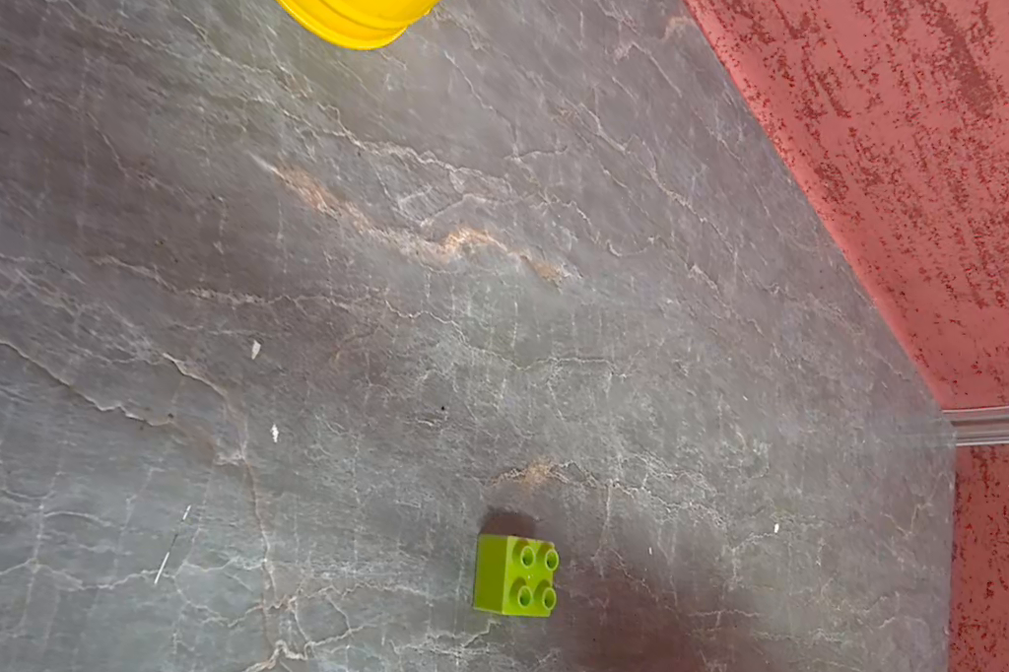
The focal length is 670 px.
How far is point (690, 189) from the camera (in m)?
0.45
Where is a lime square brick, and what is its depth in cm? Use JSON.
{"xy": [519, 564], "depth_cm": 28.7}
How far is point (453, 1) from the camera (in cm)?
31.9
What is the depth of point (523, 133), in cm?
34.4
